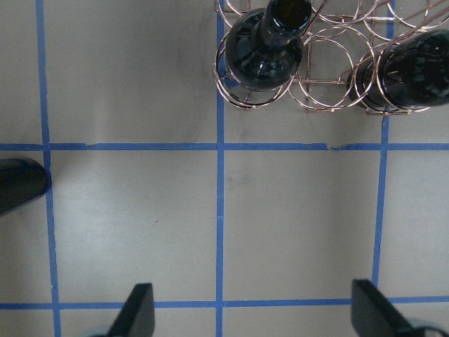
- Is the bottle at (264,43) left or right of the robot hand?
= right
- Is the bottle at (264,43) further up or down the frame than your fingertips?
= up
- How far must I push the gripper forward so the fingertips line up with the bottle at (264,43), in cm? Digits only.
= 10.6
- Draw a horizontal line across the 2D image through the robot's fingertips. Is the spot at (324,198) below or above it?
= above
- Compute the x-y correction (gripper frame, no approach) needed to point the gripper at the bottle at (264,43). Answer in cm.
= right by 1.7, then up by 14.7
